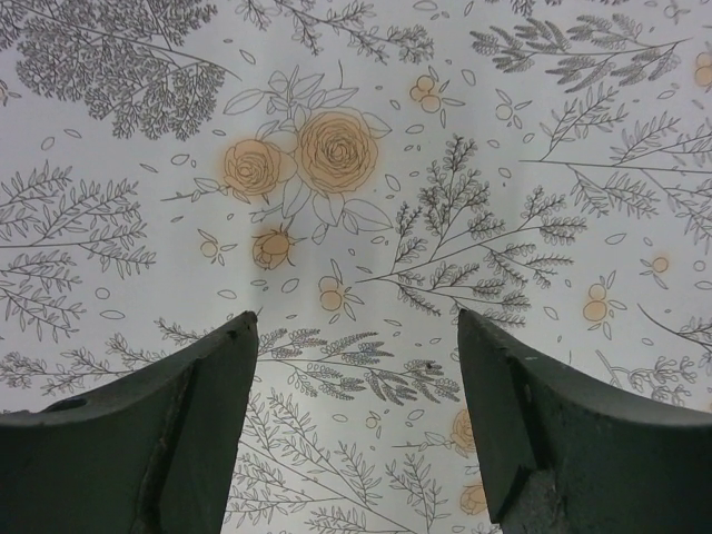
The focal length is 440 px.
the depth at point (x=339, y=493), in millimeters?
227 mm.

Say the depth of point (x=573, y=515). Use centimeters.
7.2 cm.

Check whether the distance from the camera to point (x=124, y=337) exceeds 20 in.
No.

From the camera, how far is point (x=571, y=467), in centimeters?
7.1 cm.

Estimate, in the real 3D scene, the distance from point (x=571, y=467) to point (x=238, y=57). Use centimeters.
20.6 cm.

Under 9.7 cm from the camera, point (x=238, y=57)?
No.

